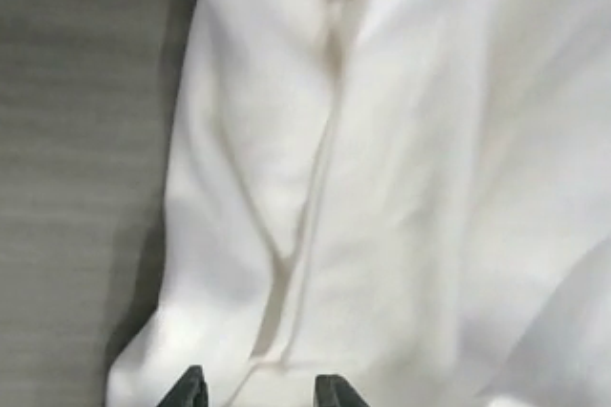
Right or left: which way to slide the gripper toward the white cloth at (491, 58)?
right
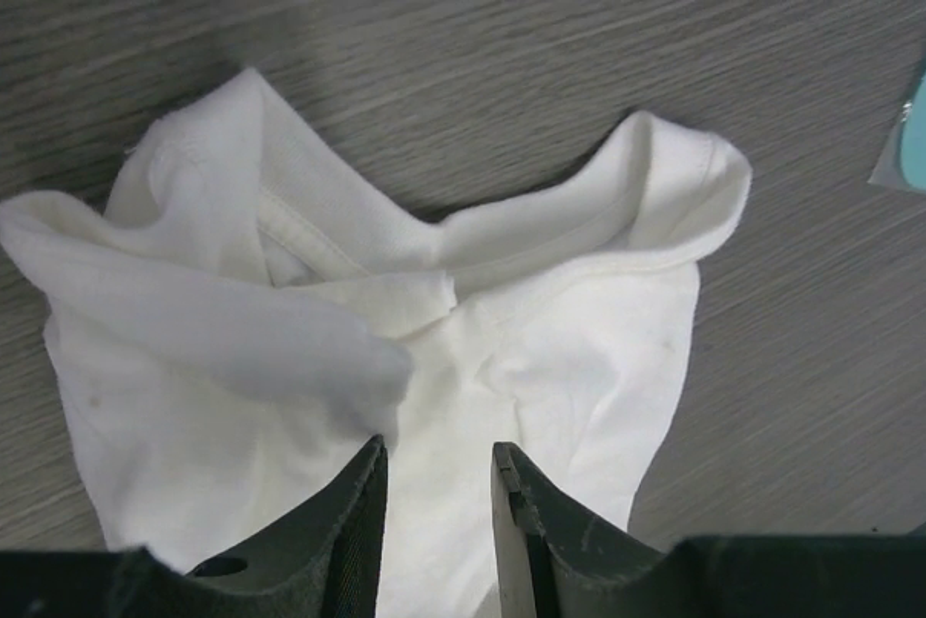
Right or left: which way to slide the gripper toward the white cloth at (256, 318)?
left
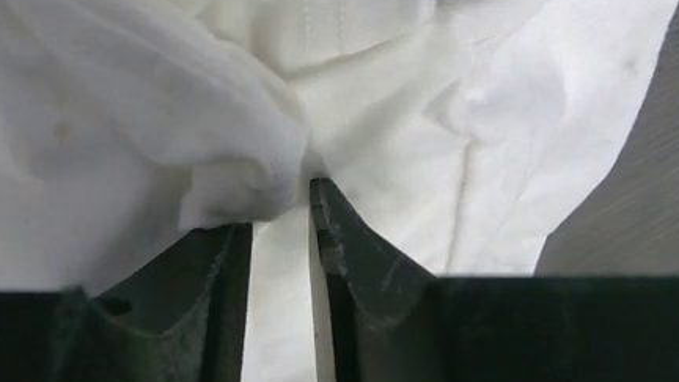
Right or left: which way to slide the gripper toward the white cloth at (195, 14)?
left
